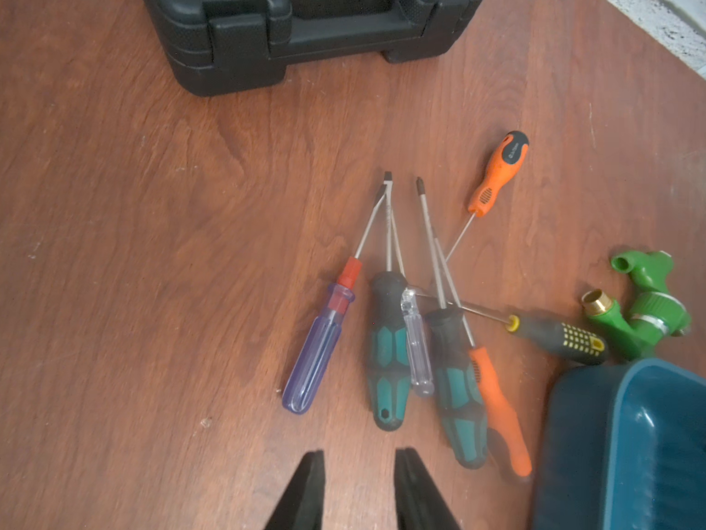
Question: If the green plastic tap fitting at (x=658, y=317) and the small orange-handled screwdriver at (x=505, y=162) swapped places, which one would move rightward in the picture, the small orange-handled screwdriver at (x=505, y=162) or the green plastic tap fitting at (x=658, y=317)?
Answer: The small orange-handled screwdriver

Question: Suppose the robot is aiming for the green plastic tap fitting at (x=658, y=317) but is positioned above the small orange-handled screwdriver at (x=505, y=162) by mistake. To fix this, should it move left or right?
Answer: Right

